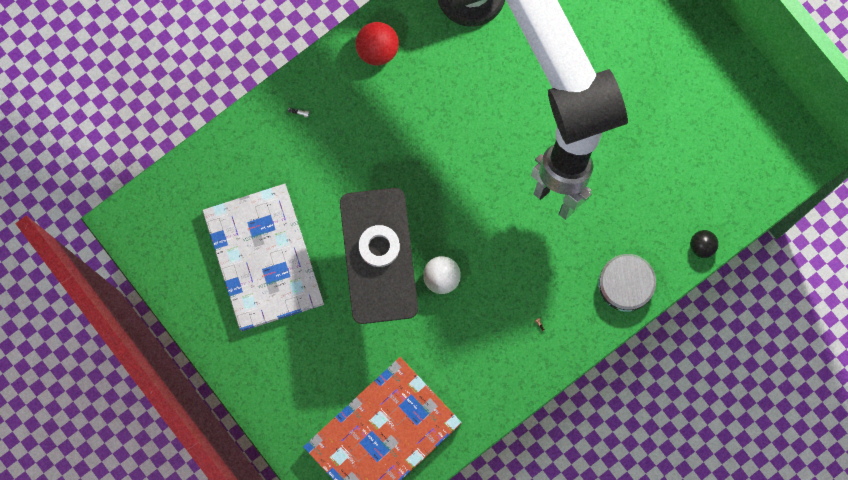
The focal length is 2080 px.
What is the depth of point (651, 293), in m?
3.13
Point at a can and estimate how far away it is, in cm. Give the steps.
Pixel: (627, 282)
Opposite edges: (599, 283), (655, 283)
Apparent span = 655 - 599 = 56 px
True span ≈ 8.4 cm
Depth = focal length · true span / apparent span = 2080 · 8.4 / 56 = 312.0 cm
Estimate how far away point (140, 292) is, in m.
3.17
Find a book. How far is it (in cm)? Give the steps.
Pixel: (263, 257)
Opposite edges: (243, 197), (282, 317)
Apparent span = √((282 - 243)² + (317 - 197)²) = 126 px
True span ≈ 19.3 cm
Depth = focal length · true span / apparent span = 2080 · 19.3 / 126 = 318.6 cm
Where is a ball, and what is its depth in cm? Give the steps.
Pixel: (441, 275)
Opposite edges: (429, 288), (454, 262)
Apparent span = √((454 - 429)² + (288 - 262)²) = 36 px
True span ≈ 5.4 cm
Depth = focal length · true span / apparent span = 2080 · 5.4 / 36 = 312.0 cm
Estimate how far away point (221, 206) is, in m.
3.17
